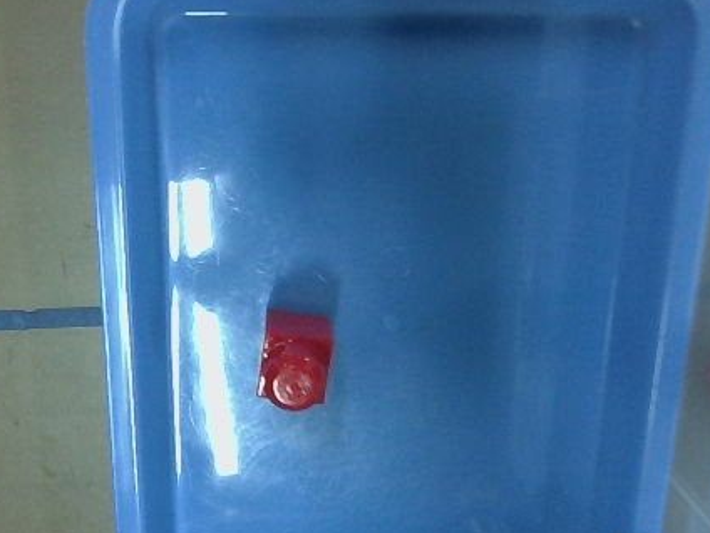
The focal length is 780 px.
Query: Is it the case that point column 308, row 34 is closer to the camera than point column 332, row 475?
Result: yes
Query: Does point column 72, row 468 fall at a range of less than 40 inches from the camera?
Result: yes
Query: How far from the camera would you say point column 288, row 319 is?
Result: Roughly 13.9 inches from the viewpoint.
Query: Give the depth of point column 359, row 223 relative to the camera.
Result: It's 14.2 inches away.
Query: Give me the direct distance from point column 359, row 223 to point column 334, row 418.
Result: That's roughly 3.8 inches.
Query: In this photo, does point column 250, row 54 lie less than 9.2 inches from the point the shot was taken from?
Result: no
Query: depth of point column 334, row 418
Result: Maybe 15.0 inches.
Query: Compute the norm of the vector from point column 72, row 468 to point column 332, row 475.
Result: About 5.1 inches, straight-line.
